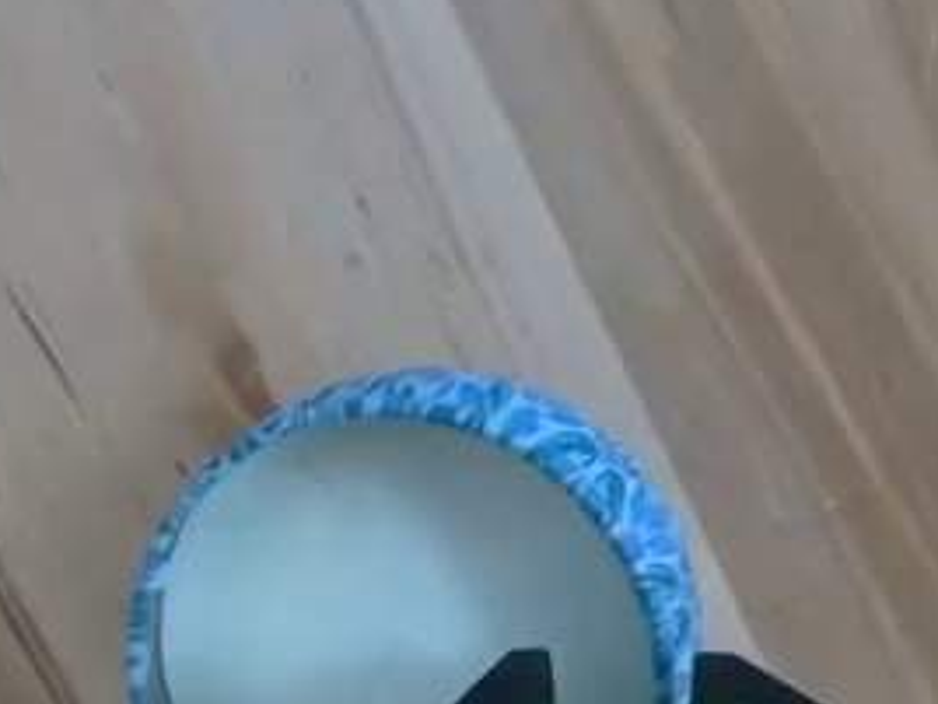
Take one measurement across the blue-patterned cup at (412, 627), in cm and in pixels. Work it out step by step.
Physical size ≈ 5.9 cm
Endpoints: (131, 622), (698, 634)
Size in pixels = √((698 − 131)² + (634 − 622)²) = 567 px
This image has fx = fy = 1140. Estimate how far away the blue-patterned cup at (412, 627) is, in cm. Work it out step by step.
Depth = focal length × physical size ÷ size in pixels = 1140 × 5.9 ÷ 567 = 11.9 cm
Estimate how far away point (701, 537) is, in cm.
14.6
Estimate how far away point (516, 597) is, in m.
0.116
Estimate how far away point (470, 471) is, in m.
0.115
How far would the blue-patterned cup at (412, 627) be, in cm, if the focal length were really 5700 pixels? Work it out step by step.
Depth = focal length × physical size ÷ size in pixels = 5700 × 5.9 ÷ 567 = 59.3 cm
